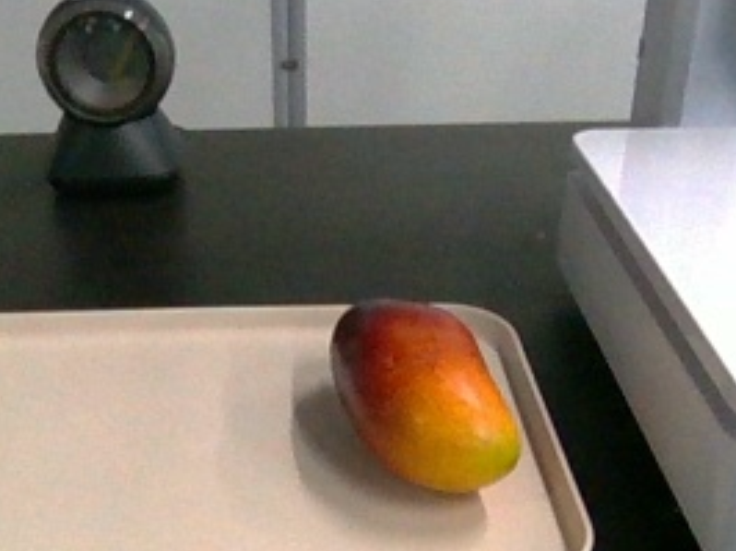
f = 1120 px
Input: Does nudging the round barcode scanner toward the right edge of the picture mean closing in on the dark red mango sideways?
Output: yes
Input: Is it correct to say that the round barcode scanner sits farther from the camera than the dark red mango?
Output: yes
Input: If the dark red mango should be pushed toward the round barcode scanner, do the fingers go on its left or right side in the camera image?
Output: right
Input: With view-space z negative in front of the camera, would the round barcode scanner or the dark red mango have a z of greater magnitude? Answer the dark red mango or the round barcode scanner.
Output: the round barcode scanner
